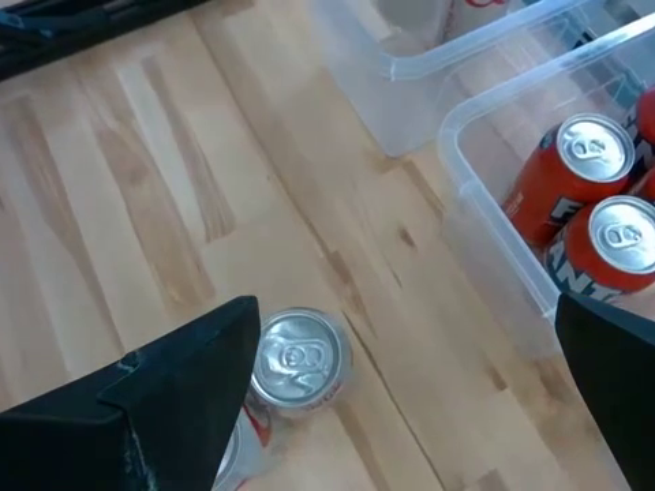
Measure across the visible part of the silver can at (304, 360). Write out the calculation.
Physical size ~ 6.1 cm
Endpoints: (292, 416), (315, 310)
Apparent size = sqrt((315 - 292)**2 + (416 - 310)**2) = 108 px
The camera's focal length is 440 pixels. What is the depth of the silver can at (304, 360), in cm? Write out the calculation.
Depth = focal length * physical size / apparent size = 440 * 6.1 / 108 = 24.9 cm
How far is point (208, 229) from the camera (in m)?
0.409
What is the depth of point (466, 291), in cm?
39.4
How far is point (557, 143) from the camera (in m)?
0.304
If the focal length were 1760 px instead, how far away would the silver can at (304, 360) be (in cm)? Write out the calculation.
Depth = focal length * physical size / apparent size = 1760 * 6.1 / 108 = 99.4 cm
